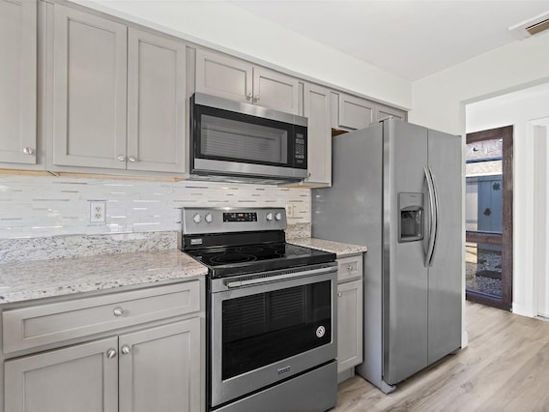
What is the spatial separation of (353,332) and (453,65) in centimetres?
240

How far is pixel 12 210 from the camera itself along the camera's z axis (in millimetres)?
1586

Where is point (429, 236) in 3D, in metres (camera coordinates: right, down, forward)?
(1.13, 0.22, 2.13)

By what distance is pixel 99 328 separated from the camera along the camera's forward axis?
1.25 meters

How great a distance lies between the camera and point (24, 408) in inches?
45.0

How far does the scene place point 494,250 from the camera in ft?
11.8

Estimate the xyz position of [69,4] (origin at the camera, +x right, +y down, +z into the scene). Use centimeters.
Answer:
(-99, -97, 148)

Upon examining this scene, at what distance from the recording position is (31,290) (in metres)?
1.12

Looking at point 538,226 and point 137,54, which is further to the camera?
point 538,226

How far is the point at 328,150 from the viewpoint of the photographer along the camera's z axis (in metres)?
2.35

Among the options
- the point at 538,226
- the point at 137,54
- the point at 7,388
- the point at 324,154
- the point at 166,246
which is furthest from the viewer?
the point at 538,226

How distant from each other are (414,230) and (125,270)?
1.86 m

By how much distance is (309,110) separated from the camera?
7.37ft

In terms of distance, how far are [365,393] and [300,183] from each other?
5.02ft

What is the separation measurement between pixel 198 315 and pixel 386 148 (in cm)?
153

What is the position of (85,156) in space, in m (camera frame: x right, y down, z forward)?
(-0.93, -0.25, 1.51)

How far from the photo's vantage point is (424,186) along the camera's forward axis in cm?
213

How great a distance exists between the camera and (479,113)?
3718 mm

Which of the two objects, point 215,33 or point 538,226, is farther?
point 538,226

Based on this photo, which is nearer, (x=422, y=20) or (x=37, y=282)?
(x=37, y=282)

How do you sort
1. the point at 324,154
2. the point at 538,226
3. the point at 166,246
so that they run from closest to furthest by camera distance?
the point at 166,246
the point at 324,154
the point at 538,226

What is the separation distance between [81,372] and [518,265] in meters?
4.16

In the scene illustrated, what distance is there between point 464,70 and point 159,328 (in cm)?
298
